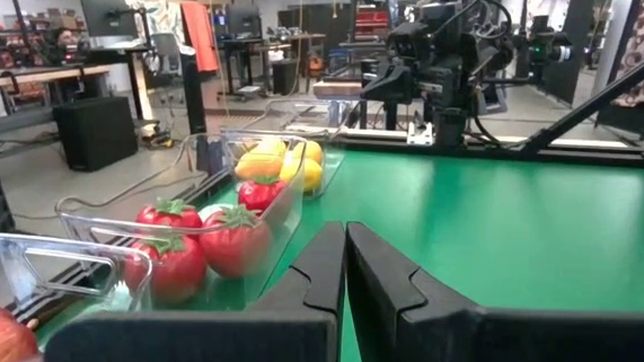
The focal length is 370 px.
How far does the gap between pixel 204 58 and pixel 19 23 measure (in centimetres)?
197.7

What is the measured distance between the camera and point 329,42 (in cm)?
514.3

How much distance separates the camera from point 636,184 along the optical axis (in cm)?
57.9

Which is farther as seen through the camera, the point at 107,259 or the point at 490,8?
the point at 490,8

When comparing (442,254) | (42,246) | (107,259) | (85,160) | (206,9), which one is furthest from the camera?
(206,9)

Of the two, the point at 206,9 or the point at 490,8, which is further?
the point at 206,9

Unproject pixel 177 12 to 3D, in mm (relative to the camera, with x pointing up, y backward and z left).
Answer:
(2188, -4655, 1880)

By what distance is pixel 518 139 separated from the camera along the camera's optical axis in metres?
0.74

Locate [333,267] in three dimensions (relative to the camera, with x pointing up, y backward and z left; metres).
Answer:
(-0.017, -0.074, -0.002)

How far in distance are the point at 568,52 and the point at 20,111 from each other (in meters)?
4.17

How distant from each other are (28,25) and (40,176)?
1635 mm

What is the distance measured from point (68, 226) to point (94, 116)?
135.55 inches

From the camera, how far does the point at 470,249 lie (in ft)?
1.38

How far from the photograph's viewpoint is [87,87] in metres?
3.52

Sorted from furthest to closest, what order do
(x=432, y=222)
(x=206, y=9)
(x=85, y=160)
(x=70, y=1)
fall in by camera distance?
(x=206, y=9)
(x=70, y=1)
(x=85, y=160)
(x=432, y=222)

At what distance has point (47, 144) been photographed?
3641mm

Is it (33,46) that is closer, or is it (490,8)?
(490,8)

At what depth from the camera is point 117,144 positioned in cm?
339.9

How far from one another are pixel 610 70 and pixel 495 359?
5.09 meters

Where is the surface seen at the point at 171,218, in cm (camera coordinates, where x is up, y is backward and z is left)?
(-3.8, -36.7, 15.2)

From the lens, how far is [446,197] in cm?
54.7

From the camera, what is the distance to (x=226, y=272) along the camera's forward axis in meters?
0.34

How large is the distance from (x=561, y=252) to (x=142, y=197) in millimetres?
2655
